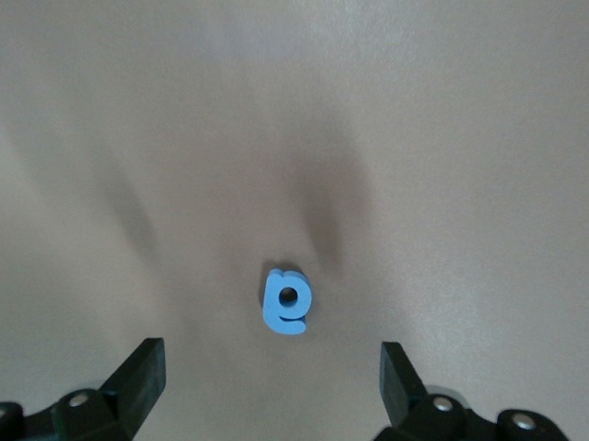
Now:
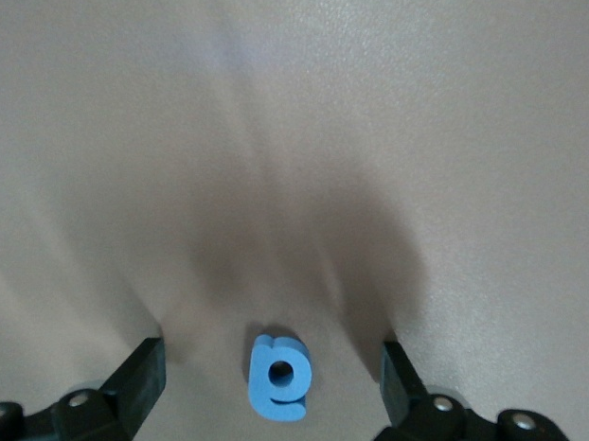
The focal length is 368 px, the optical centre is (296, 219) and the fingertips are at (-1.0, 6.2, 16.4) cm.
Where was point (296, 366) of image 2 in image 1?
[300, 292]
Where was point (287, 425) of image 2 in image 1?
[291, 337]
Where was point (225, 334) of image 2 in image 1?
[245, 269]
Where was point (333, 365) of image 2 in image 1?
[328, 294]
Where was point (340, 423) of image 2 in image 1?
[331, 341]
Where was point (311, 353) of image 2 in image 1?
[312, 284]
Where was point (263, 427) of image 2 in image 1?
[273, 339]
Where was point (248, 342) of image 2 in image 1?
[264, 274]
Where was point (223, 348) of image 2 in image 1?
[243, 279]
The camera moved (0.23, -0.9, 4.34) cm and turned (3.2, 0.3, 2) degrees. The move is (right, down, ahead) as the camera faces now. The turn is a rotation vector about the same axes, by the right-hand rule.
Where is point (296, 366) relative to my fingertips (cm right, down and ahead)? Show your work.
Match in image 1: (300, 292)
Lens distortion: small
Without the rotation = (300, 292) rotated by (-3.2, -0.3, -2) degrees = (301, 313)
Parallax in y = 313 − 366 = -53 px
Pixels from centre = 313 − 219 = 94 px
Depth = (focal length × move down − pixels from centre × move ahead) ÷ parallax = (368 × (-0.9) − 94 × 4.34) ÷ (-53) = (-331.2 − 407.96) ÷ (-53) = -739.16 ÷ (-53) = 13.9 cm
Right of the camera = (x − centre x) × depth ÷ focal length = (296 − 296) × 13.9 ÷ 368 = 0.0 cm
Down from the camera = (y − centre y) × depth ÷ focal length = (366 − 219) × 13.9 ÷ 368 = 5.6 cm
From the fingertips = (right, down, depth) − fingertips = (0.0, 5.6, 13.9) − (-1.0, 6.2, 16.4) = (1.0, -0.6, -2.5) cm
Between the fingers? yes
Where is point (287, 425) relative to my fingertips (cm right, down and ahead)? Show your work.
Match in image 1: (291, 337)
Lens distortion: small
Without the rotation = (291, 337) rotated by (-3.2, -0.3, -2) degrees = (294, 360)
Parallax in y = 360 − 425 = -65 px
Pixels from centre = 360 − 219 = 141 px
Depth = (focal length × move down − pixels from centre × move ahead) ÷ parallax = (368 × (-0.9) − 141 × 4.34) ÷ (-65) = (-331.2 − 611.94) ÷ (-65) = -943.14 ÷ (-65) = 14.5 cm
Right of the camera = (x − centre x) × depth ÷ focal length = (287 − 296) × 14.5 ÷ 368 = -0.4 cm
Down from the camera = (y − centre y) × depth ÷ focal length = (425 − 219) × 14.5 ÷ 368 = 8.1 cm
From the fingertips = (right, down, depth) − fingertips = (-0.4, 8.1, 14.5) − (-1.0, 6.2, 16.4) = (0.6, 1.9, -1.9) cm
Between the fingers? maybe
